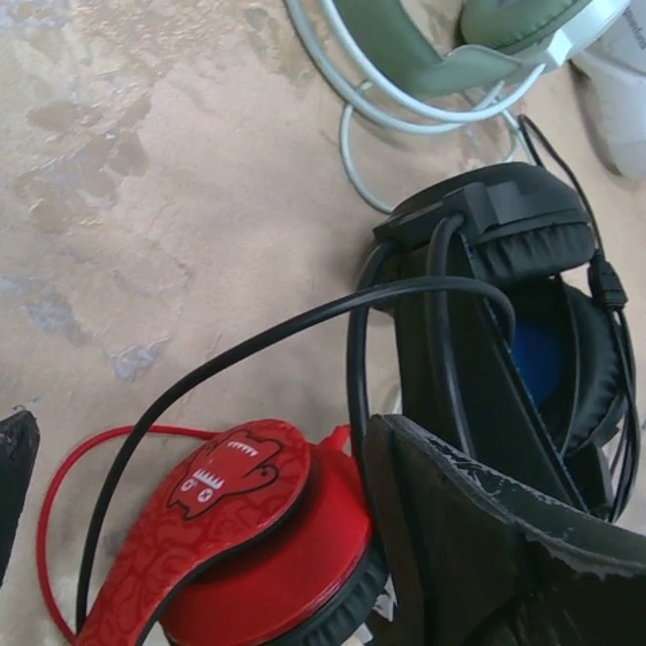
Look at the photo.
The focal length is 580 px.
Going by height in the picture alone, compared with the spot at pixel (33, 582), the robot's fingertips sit higher.
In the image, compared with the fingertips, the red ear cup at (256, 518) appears lower.
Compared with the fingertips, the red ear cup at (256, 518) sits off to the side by 1.1 cm right.
